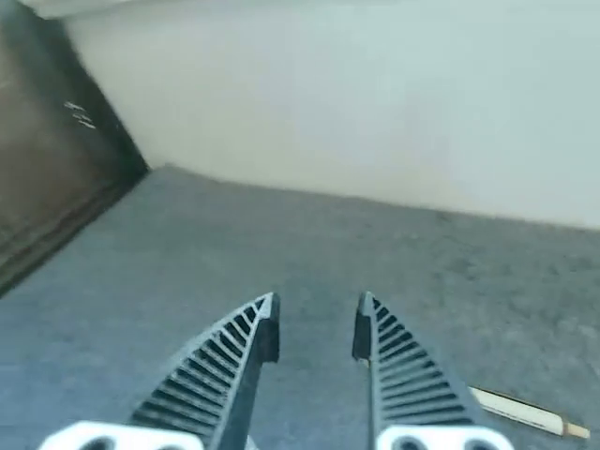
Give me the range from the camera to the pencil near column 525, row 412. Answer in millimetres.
~258 mm

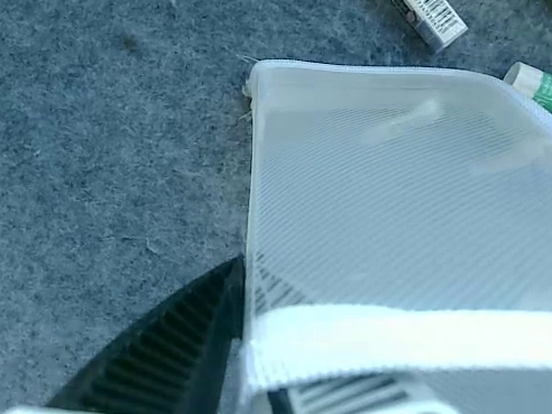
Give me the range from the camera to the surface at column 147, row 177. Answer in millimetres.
~264 mm

